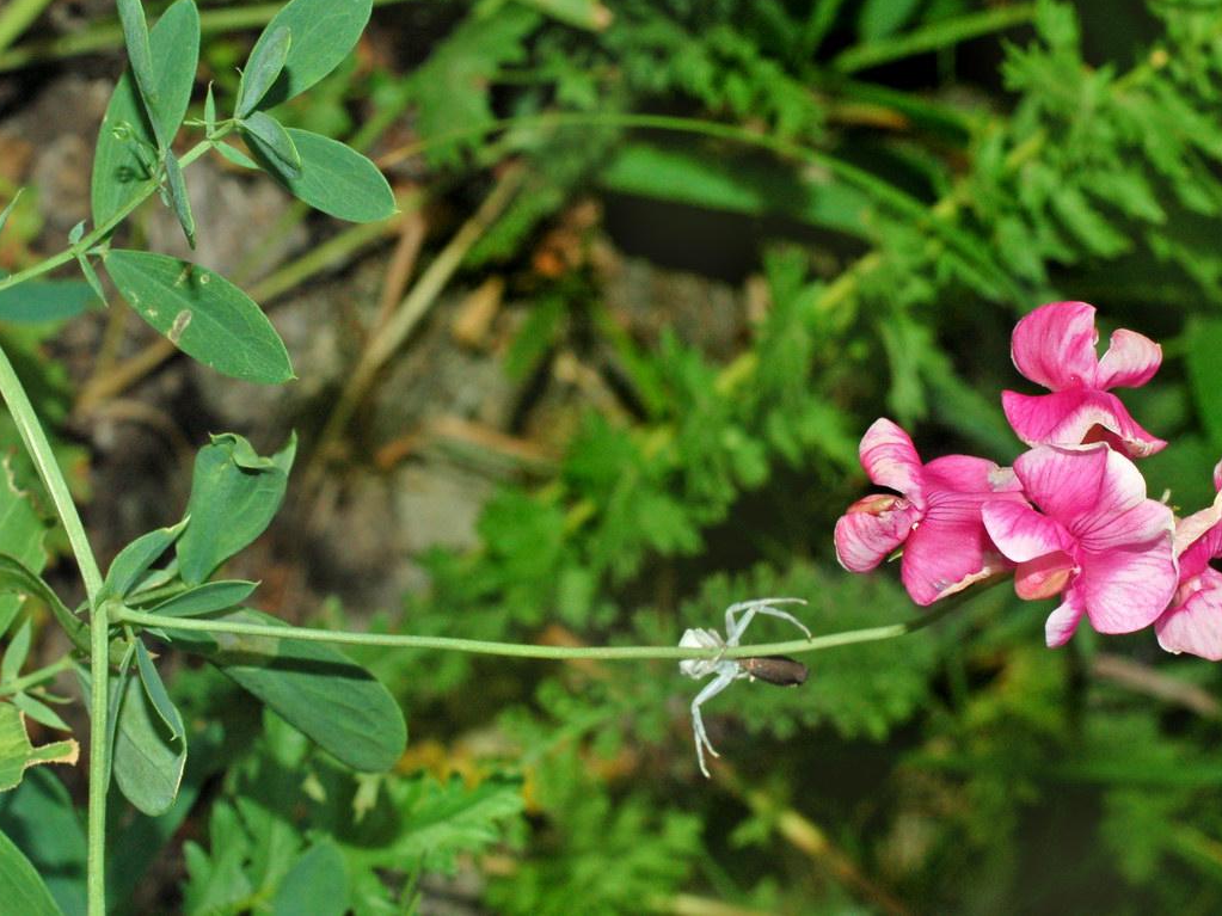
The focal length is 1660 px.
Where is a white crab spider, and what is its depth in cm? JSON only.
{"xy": [735, 665], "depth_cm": 14.8}
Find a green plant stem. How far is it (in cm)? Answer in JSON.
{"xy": [551, 649], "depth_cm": 14.2}
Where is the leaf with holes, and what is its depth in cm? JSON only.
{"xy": [201, 314], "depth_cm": 15.2}
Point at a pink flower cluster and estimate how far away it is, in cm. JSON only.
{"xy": [1070, 506], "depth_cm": 14.2}
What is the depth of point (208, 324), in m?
0.15
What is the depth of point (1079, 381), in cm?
14.6
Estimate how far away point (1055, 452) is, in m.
0.14
